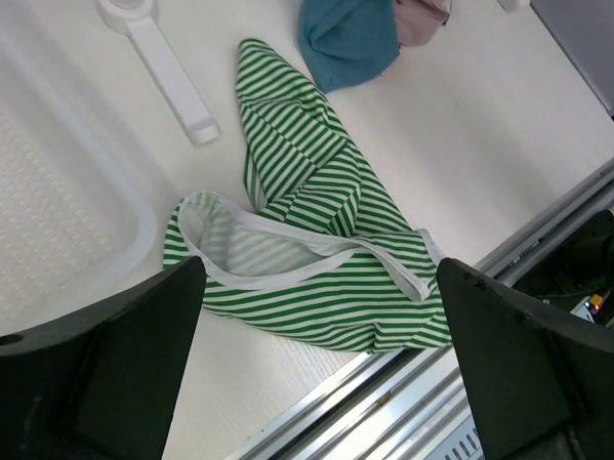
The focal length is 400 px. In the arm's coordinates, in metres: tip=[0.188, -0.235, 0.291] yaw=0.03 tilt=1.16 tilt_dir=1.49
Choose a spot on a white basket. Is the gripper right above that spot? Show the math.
White basket: pixel (76, 221)
Where the gripper would land: (257, 307)
Offset right in the image ≈ -0.177 m
Offset up in the image ≈ 0.078 m
Image right, in the arm's axes = (cos(yaw), sin(yaw)) = (cos(0.03), sin(0.03)) = (1.000, 0.030)
Image up, in the arm's axes = (-sin(yaw), cos(yaw)) = (-0.030, 1.000)
Move = offset right · image right + offset up · image up = -0.177 · (1.000, 0.030) + 0.078 · (-0.030, 1.000) = (-0.179, 0.073) m
Goal = tip + move = (0.188, -0.235) + (-0.179, 0.073) = (0.009, -0.162) m
Distance to move = √((-0.179)² + 0.073²) = 0.193 m
Lined up (within 0.02 m)? 0.193 ≥ 0.02, so no
